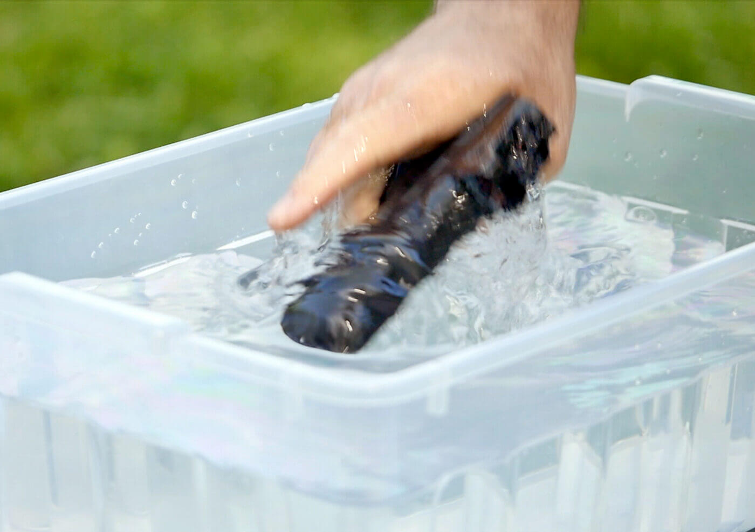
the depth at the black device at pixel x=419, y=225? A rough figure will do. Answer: About 78 cm
